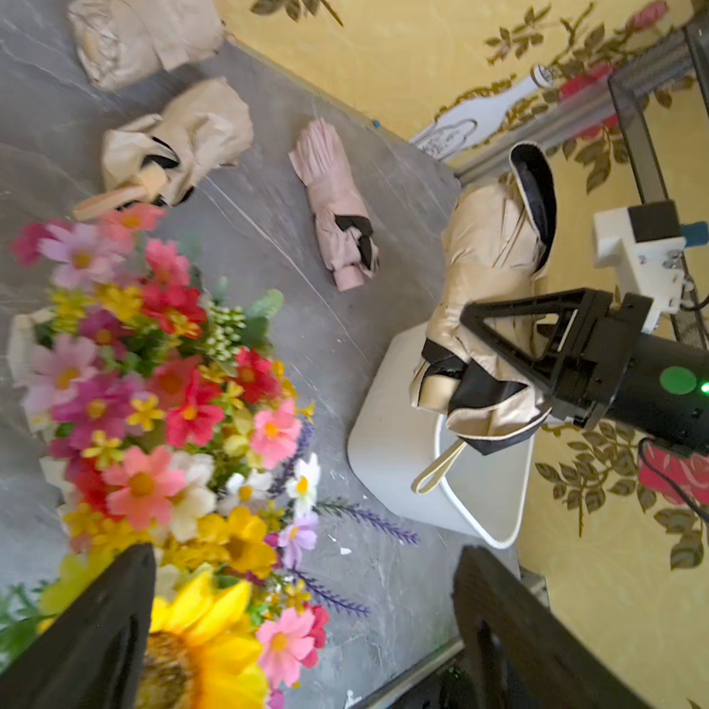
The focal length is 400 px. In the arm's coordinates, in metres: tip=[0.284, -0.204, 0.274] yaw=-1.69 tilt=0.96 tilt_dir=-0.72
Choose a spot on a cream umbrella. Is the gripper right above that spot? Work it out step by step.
Cream umbrella: at (491, 259)
Going straight down, the gripper lands at: (168, 525)
Offset right in the picture ≈ 0.209 m
Offset up in the picture ≈ 0.157 m
Picture right, in the arm's axes = (cos(yaw), sin(yaw)) = (cos(-1.69), sin(-1.69)) = (-0.119, -0.993)
Picture up, in the arm's axes = (-sin(yaw), cos(yaw)) = (0.993, -0.119)
Move = offset right · picture right + offset up · picture up = 0.209 · (-0.119, -0.993) + 0.157 · (0.993, -0.119) = (0.131, -0.226) m
New position = tip + move = (0.284, -0.204) + (0.131, -0.226) = (0.415, -0.430) m
Length of the move = √(0.131² + (-0.226)²) = 0.261 m
Lined up (within 0.02 m)? 0.261 ≥ 0.02, so no
